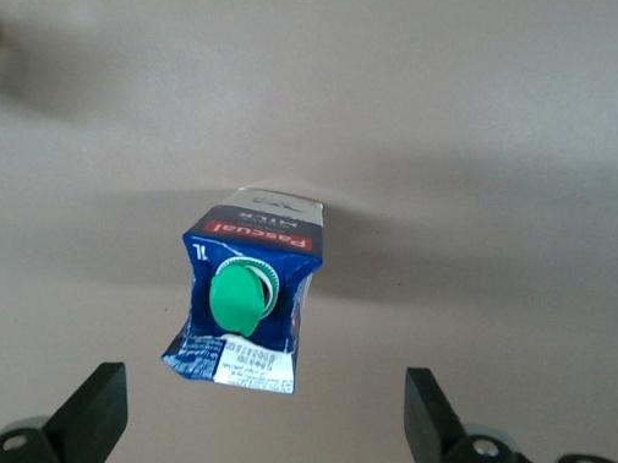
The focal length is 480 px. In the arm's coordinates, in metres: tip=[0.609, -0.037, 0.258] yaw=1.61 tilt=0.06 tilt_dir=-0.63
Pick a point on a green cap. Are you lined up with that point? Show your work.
Green cap: at (245, 287)
Where the gripper would land: (280, 322)
Offset right in the image: about -0.015 m
Offset up in the image: about 0.020 m
Image right, in the arm's axes = (cos(yaw), sin(yaw)) = (cos(1.61), sin(1.61)) = (-0.039, 0.999)
Image up, in the arm's axes = (-sin(yaw), cos(yaw)) = (-0.999, -0.039)
Move = offset right * image right + offset up * image up = -0.015 * (-0.039, 0.999) + 0.020 * (-0.999, -0.039) = (-0.019, -0.016) m
Target = tip + move = (0.609, -0.037) + (-0.019, -0.016) = (0.590, -0.053) m
Distance to move = sqrt((-0.019)^2 + (-0.016)^2) = 0.025 m
Lined up (within 0.02 m)? 0.025 >= 0.02, so no
